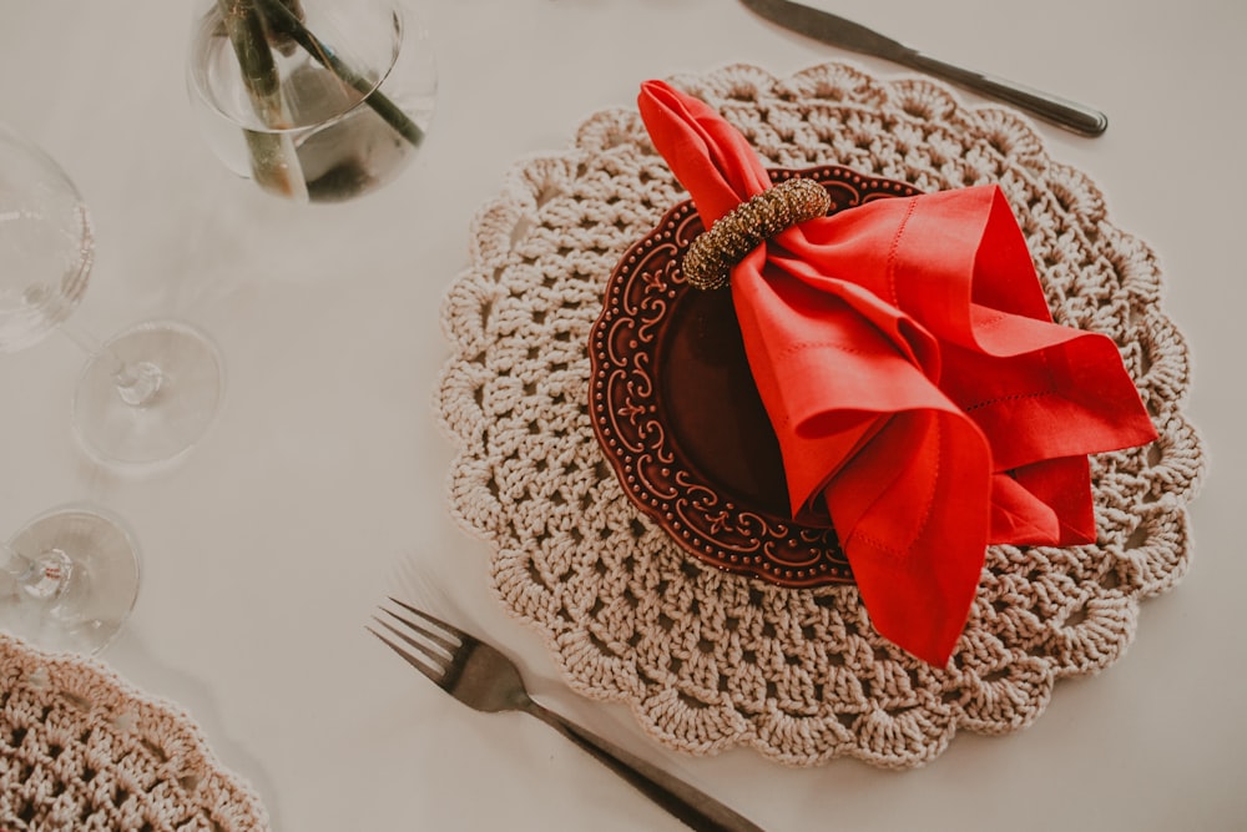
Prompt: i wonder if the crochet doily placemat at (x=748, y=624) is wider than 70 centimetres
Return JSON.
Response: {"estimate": false}

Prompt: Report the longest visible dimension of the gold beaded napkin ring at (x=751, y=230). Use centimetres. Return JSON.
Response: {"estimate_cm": 6.9}

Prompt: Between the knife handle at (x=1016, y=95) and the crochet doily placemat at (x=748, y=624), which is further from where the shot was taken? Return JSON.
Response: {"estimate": "knife handle"}

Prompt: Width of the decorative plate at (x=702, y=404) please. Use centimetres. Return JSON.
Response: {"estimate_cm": 18.0}

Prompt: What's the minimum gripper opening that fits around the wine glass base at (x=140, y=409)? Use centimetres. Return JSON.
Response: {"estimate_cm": 7.0}

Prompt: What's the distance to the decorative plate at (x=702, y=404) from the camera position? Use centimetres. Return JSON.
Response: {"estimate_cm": 47.7}

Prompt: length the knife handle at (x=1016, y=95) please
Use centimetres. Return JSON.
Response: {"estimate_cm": 11.3}

